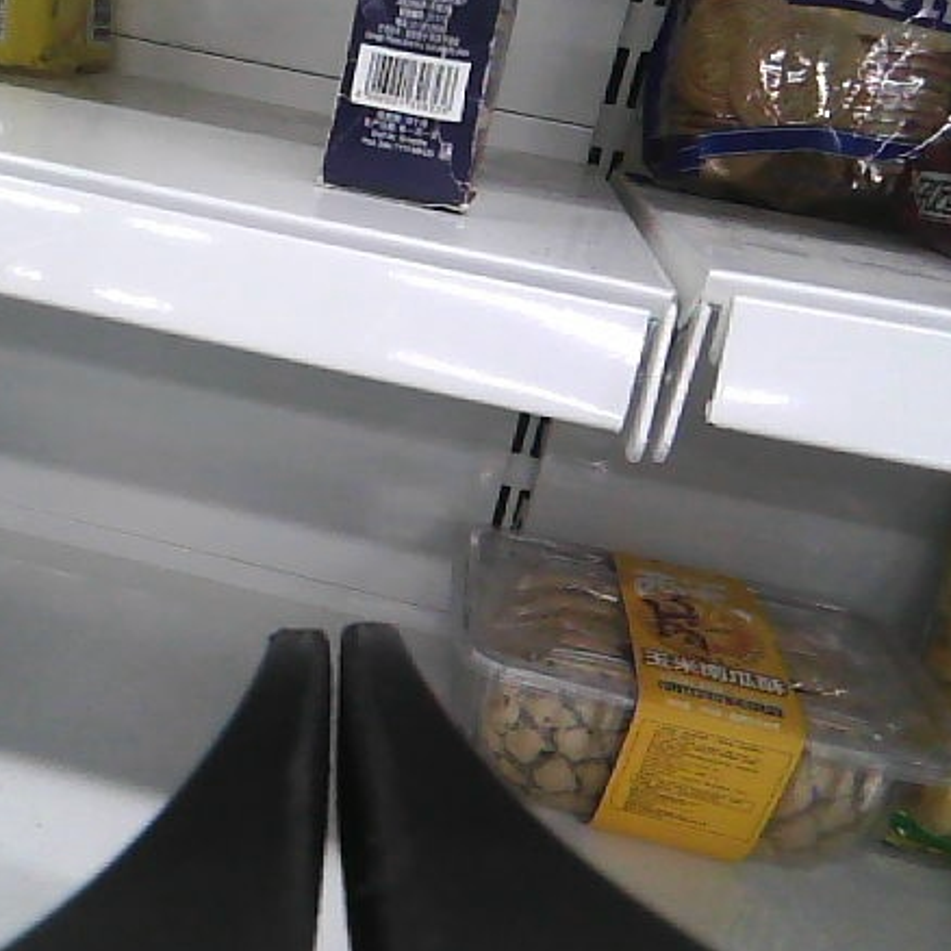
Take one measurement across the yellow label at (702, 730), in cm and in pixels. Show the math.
True size ≈ 14.6 cm
Endpoints: (692, 849), (717, 576)
Apparent size = √((717 − 692)² + (849 − 576)²) = 274 px
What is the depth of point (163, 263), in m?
0.26
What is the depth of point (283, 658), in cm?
10.8
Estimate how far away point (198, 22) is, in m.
0.58
